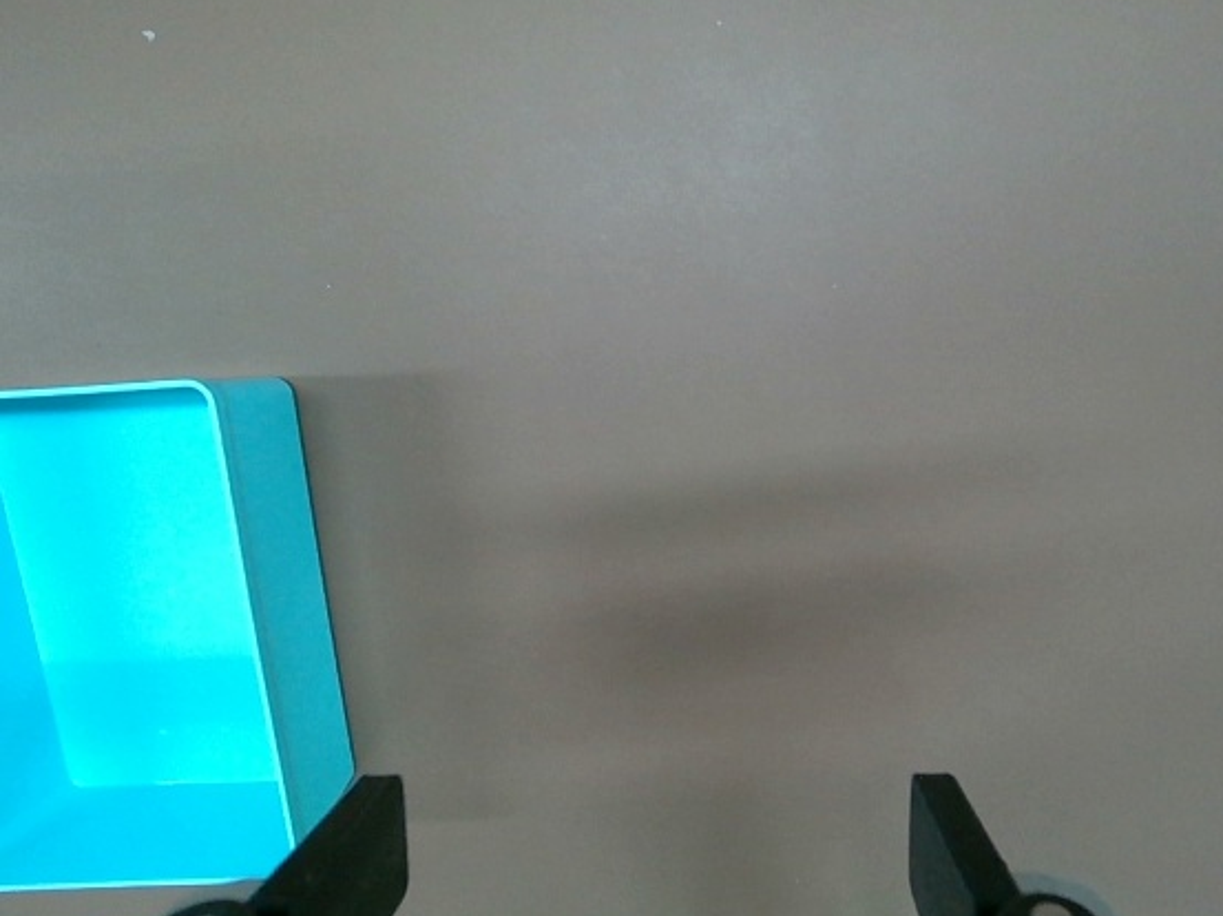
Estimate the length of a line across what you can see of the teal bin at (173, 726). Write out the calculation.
Real size ≈ 32.8 cm
Edge pixels: (166, 381), (178, 883)
Size in the image = √((178 − 166)² + (883 − 381)²) = 502 px
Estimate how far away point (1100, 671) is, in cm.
59.8
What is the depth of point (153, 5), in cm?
52.0
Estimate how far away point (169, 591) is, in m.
0.603
